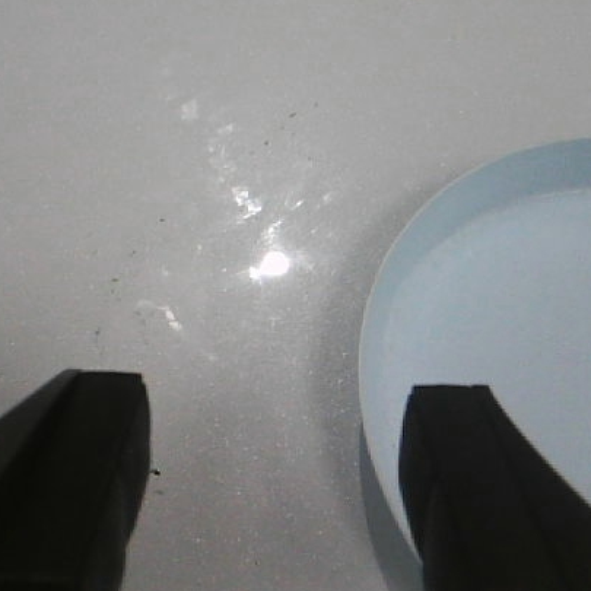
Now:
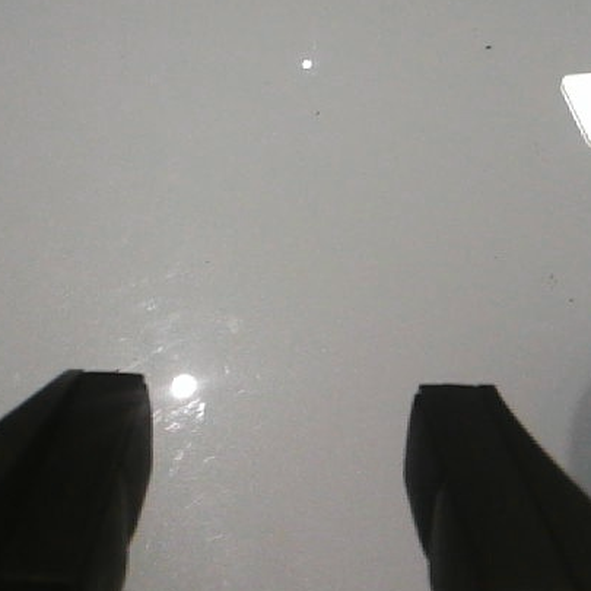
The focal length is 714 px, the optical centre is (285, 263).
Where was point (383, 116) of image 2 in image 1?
out of view
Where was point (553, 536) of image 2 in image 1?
on the gripper
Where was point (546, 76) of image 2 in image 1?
out of view
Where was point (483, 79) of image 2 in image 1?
out of view
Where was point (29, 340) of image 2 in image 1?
[177, 70]
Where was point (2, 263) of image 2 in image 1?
out of view
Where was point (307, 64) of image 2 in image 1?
out of view
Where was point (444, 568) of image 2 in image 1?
on the gripper
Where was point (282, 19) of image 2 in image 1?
out of view
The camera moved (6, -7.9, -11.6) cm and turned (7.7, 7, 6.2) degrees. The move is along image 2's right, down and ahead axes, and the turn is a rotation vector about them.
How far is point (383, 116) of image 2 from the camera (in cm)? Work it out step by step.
Match in image 1: out of view, so can't triangulate
Estimated depth ≈ 55.3 cm
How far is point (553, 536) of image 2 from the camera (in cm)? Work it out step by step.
Match in image 1: it moves with the camera, so can't triangulate
Estimated depth ≈ 7.9 cm
